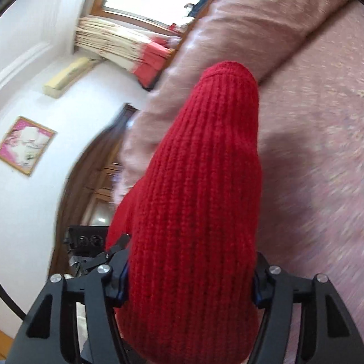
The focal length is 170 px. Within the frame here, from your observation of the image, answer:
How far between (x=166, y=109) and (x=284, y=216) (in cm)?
31.1

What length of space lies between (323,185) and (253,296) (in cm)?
12.2

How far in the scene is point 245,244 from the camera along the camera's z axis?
0.259 feet

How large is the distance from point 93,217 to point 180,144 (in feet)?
4.76

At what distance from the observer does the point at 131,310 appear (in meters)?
0.07

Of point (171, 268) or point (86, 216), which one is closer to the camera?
point (171, 268)

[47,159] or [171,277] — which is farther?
[47,159]

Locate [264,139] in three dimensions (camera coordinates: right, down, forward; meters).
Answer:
(0.119, -0.064, 0.226)

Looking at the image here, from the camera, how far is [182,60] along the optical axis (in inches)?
11.25

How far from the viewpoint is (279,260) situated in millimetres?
133

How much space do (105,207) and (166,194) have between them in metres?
1.44

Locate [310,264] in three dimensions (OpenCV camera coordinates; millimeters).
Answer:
(108, 68, 102)

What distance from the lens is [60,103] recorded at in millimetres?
1533

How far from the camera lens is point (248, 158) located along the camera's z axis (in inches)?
3.81

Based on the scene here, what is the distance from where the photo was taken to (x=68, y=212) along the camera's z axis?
124.4cm

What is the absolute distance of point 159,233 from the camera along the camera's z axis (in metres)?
0.08
